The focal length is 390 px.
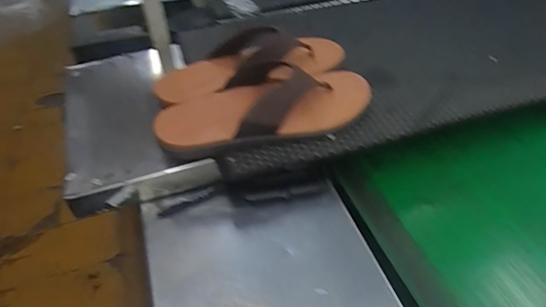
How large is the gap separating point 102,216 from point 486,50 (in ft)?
4.383

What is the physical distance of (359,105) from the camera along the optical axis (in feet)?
1.754

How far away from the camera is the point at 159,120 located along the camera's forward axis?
0.502 m

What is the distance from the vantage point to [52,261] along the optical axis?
1.327 meters

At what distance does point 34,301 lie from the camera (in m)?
1.237

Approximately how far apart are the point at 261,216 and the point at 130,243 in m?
0.990

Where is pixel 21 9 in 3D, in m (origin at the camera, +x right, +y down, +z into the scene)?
(-0.323, -0.186, 0.503)

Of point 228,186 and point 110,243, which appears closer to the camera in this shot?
point 228,186

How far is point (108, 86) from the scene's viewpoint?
674 millimetres

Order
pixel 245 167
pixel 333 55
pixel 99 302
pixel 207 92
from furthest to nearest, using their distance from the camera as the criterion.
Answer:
1. pixel 99 302
2. pixel 333 55
3. pixel 207 92
4. pixel 245 167

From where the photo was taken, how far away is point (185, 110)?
52.3 cm

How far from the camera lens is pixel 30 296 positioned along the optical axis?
4.094 feet

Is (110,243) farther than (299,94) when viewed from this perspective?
Yes

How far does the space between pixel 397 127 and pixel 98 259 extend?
1.162 m

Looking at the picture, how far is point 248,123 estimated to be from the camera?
47.6 cm

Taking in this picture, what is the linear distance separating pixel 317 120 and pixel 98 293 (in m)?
1.077

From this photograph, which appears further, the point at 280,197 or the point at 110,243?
the point at 110,243

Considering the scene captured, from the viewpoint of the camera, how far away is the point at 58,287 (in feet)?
4.132

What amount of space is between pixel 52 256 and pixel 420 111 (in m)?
1.319

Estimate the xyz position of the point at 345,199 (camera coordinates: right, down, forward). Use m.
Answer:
(0.097, 0.062, 0.521)

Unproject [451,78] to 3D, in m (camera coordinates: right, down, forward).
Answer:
(0.272, -0.114, 0.593)

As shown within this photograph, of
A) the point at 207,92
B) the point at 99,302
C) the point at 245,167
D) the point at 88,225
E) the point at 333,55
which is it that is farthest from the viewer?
the point at 88,225

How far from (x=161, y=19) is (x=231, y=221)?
400 mm
